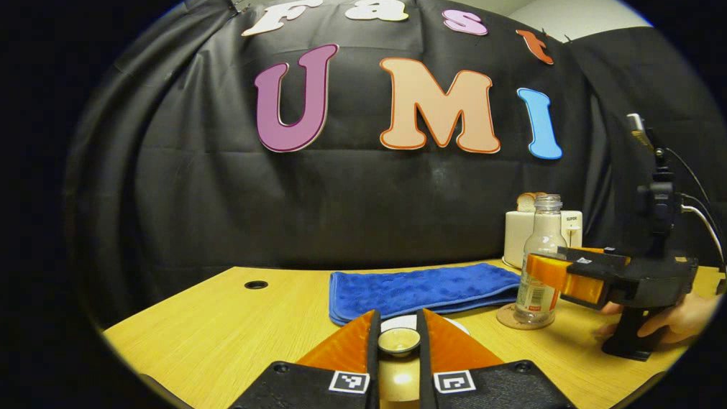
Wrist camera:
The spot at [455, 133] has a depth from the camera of 547 mm.
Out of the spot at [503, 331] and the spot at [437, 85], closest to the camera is the spot at [503, 331].
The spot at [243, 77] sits 541 mm from the camera.
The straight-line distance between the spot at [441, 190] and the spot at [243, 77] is 713 mm.
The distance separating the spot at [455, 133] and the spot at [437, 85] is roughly 172 mm.
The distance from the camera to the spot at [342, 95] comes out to 539 mm.
